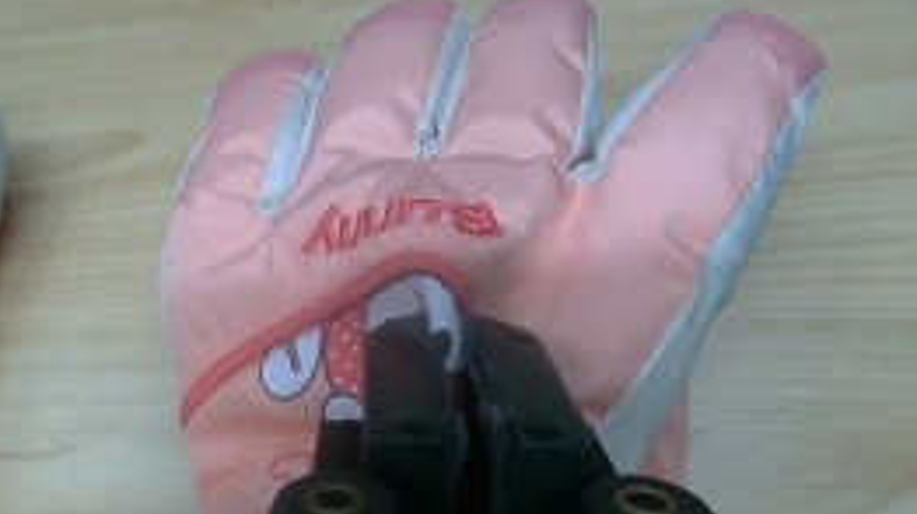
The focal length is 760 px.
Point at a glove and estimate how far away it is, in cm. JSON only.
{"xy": [414, 180], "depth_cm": 13.2}
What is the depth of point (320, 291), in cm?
12.3
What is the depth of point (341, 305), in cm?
12.2
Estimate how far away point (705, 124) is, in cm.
13.4
